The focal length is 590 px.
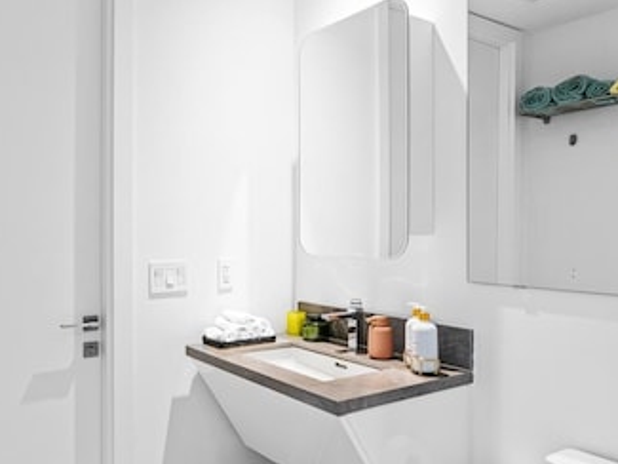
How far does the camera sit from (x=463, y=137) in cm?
187

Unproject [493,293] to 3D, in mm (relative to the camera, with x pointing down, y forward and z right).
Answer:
(177, 1806, 514)

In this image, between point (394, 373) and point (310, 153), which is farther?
point (310, 153)

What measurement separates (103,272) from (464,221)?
118 cm

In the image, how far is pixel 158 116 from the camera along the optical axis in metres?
2.06

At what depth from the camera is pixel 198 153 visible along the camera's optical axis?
2178 millimetres

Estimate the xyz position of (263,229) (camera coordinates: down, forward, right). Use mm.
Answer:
(-11, 2375, -193)

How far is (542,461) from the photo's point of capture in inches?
67.0

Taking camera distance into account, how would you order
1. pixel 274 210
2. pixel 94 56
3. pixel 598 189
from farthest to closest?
pixel 274 210 > pixel 94 56 > pixel 598 189

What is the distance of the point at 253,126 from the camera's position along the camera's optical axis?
2.34m

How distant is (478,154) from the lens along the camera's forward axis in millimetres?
1820

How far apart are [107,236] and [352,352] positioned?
926 millimetres

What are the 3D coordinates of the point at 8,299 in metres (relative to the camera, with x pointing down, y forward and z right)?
(0.22, 1.76, -0.96)

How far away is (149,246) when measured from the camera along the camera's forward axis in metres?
2.04

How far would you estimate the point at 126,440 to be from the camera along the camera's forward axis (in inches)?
77.3

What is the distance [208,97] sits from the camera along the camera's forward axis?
2199 mm

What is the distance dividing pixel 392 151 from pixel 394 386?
0.73 meters

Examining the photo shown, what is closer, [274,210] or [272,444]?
[272,444]

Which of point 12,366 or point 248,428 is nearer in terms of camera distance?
point 12,366

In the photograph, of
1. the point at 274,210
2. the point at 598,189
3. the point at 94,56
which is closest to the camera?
the point at 598,189

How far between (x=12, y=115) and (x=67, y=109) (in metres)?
0.19

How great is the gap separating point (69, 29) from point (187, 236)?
825mm

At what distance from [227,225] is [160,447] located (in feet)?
2.81
